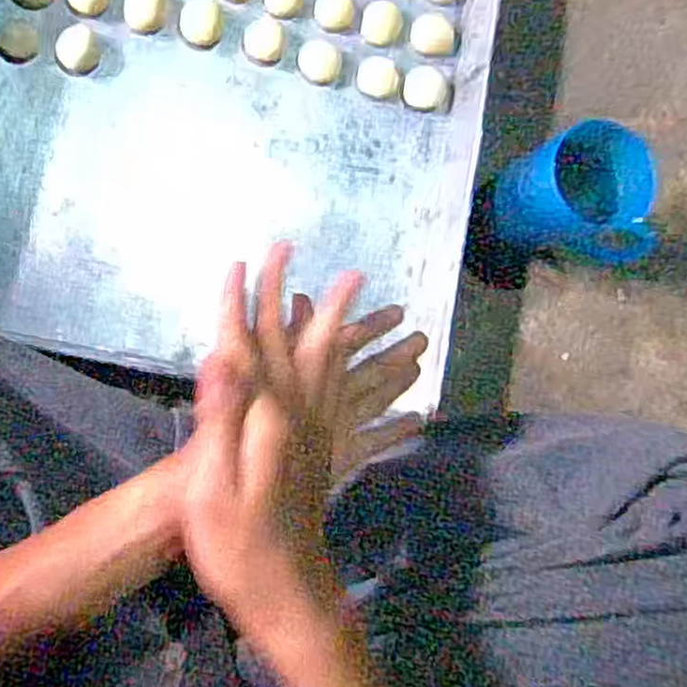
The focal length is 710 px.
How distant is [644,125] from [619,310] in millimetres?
174

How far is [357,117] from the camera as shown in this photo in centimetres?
59.8

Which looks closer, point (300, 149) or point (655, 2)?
point (300, 149)

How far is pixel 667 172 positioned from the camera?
0.705 m

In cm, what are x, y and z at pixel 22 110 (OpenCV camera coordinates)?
(-24.9, -18.2, 49.9)

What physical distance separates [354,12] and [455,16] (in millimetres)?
91

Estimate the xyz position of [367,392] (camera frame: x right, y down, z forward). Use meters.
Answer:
(0.010, 0.026, 0.429)

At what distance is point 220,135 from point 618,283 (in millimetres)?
364

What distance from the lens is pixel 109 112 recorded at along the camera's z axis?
1.732ft

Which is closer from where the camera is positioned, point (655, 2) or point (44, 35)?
point (44, 35)

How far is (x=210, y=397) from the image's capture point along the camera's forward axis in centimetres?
31.4

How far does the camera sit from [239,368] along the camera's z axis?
31.9cm

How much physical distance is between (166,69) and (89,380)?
27.7 cm

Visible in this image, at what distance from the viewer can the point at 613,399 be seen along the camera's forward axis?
0.667 m

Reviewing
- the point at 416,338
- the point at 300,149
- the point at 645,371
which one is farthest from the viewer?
the point at 645,371

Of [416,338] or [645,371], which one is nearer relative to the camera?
[416,338]

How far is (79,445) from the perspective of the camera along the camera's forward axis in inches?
15.67

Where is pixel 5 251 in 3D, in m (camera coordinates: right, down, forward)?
(-0.258, -0.071, 0.495)

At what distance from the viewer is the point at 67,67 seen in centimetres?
50.7

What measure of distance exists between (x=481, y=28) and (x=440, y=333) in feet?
0.836

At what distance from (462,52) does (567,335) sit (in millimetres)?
256

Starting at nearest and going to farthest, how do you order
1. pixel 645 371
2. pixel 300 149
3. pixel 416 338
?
pixel 416 338 < pixel 300 149 < pixel 645 371

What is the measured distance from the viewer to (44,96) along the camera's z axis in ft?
1.658
